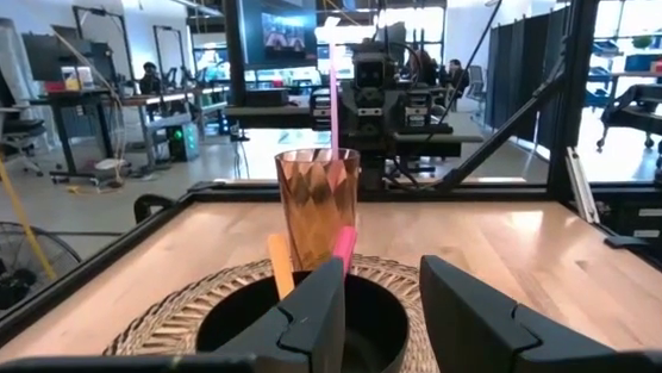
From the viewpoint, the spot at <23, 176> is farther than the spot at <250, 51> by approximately three hundred thirty-nine centimetres.
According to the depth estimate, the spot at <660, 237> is seventy-four centimetres from the camera.
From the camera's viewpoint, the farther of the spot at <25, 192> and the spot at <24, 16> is the spot at <24, 16>.
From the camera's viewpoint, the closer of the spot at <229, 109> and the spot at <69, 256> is the spot at <229, 109>.
